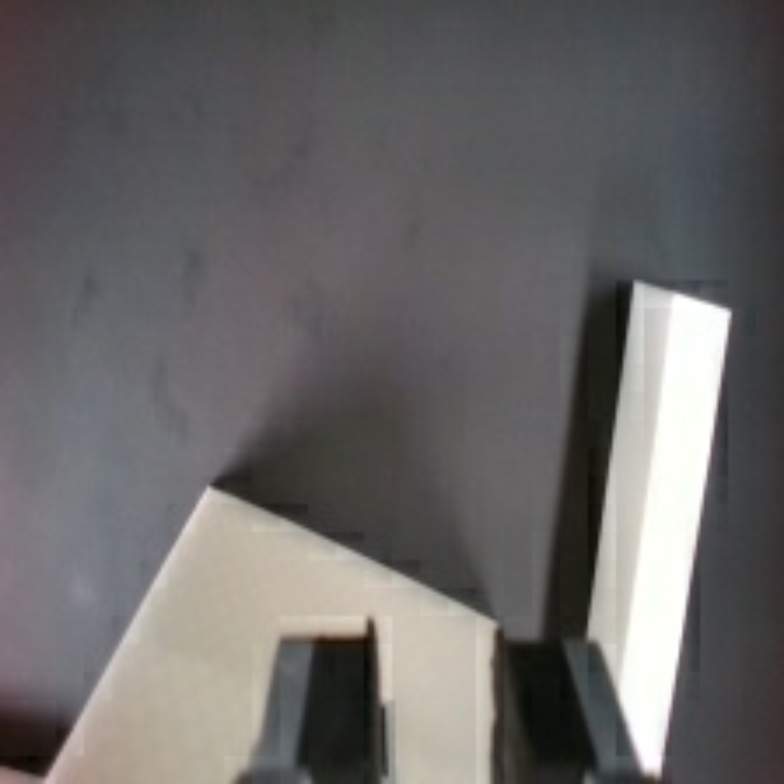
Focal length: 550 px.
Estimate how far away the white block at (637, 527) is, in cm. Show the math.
True size: about 3.3 cm
Edges: (604, 523), (694, 536)
Apparent size = sqrt((694 - 604)^2 + (536 - 523)^2) = 91 px
Distance = focal length * true size / apparent size = 550 * 3.3 / 91 = 19.9 cm
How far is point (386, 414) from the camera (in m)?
0.22
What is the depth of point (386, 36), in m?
0.20
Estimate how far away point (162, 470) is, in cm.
21.3
